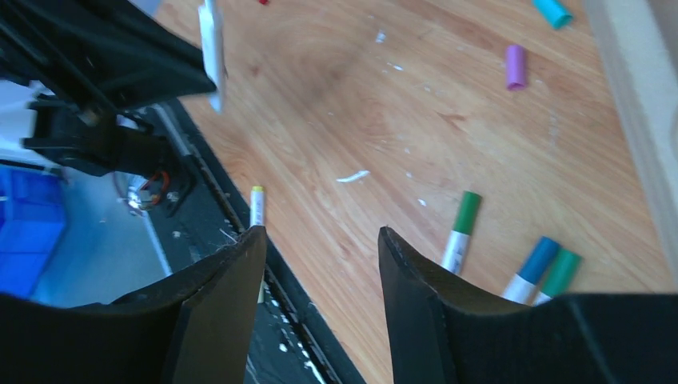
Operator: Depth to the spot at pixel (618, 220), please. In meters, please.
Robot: Roughly 0.204m from the viewpoint.
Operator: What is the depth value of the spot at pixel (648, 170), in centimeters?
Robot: About 17.7cm.
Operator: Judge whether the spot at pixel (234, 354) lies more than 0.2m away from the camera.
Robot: Nope.
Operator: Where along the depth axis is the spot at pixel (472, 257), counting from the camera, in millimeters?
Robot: The depth is 248mm.
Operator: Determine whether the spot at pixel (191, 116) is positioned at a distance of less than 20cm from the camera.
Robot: Nope.
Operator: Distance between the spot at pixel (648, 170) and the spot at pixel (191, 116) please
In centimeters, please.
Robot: Estimated: 49.4cm.
